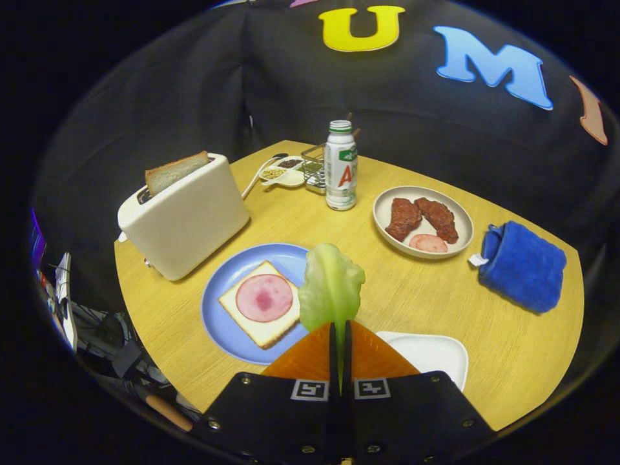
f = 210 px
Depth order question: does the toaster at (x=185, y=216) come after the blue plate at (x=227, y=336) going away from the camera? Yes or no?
yes

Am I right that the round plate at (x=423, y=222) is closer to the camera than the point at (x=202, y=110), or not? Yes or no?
yes

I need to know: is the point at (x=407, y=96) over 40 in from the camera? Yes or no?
no

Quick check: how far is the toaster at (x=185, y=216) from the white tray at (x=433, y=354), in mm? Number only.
422

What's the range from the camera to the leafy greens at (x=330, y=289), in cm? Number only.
14.8

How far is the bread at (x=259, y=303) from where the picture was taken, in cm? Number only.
26.4

